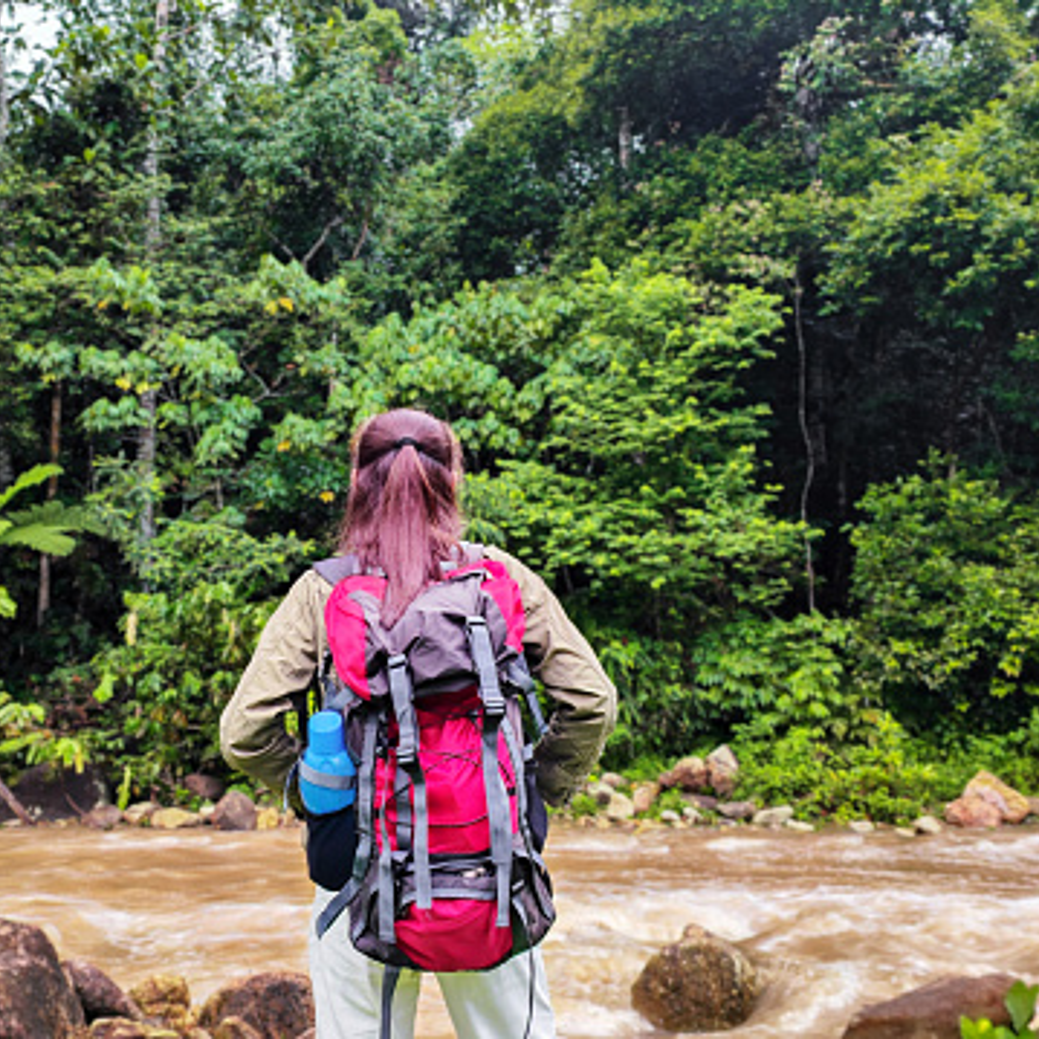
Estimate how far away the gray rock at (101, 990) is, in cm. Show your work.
Endpoints: (62, 962), (139, 1017)
True span ≈ 34.2 cm
Apparent span = sqrt((139 - 62)^2 + (1017 - 962)^2) = 95 px
Focal length ≈ 990 px
Depth = focal length * true span / apparent span = 990 * 34.2 / 95 = 356.4 cm
